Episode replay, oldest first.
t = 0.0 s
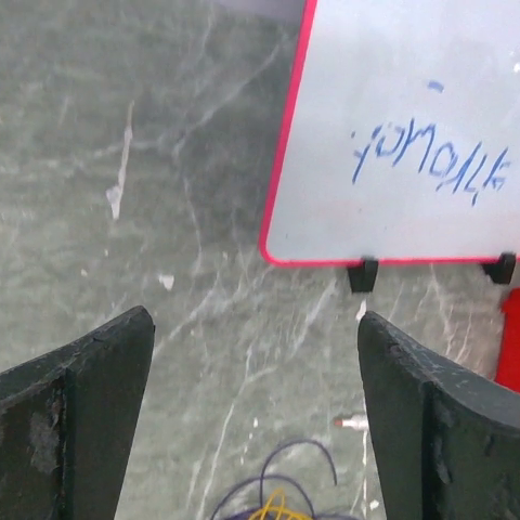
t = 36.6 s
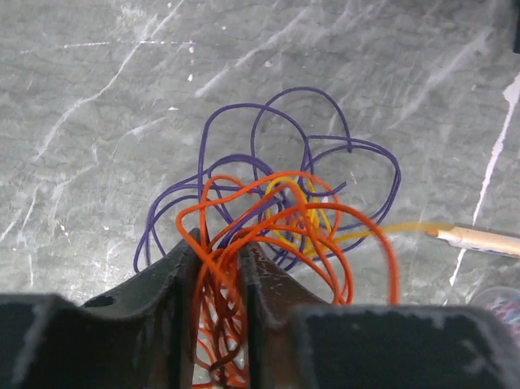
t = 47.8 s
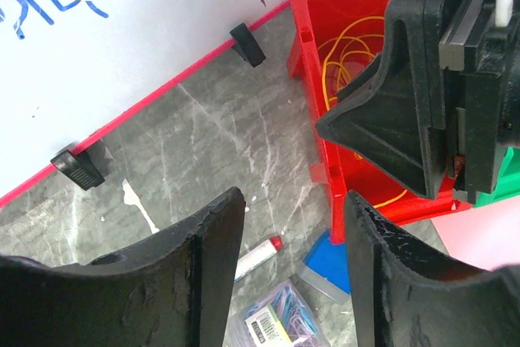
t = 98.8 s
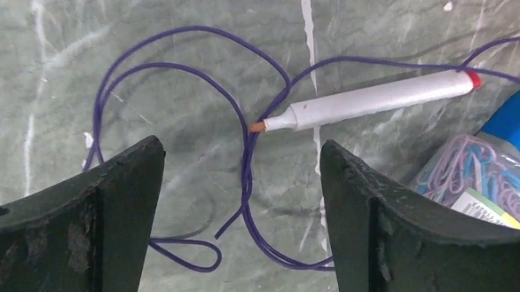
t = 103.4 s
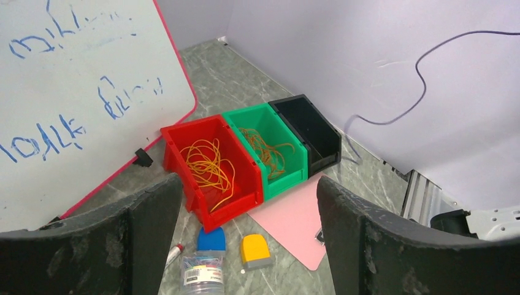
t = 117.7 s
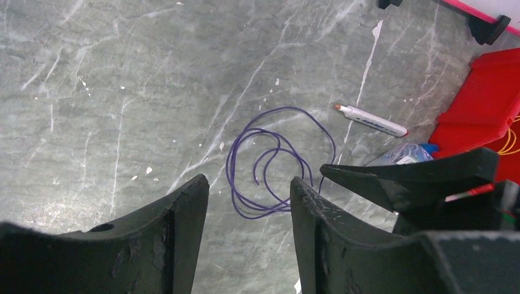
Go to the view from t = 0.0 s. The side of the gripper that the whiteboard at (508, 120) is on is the right.
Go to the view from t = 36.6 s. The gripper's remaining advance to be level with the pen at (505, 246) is 3.8 centimeters.
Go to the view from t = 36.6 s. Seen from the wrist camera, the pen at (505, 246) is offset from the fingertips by 17.9 centimeters to the right.
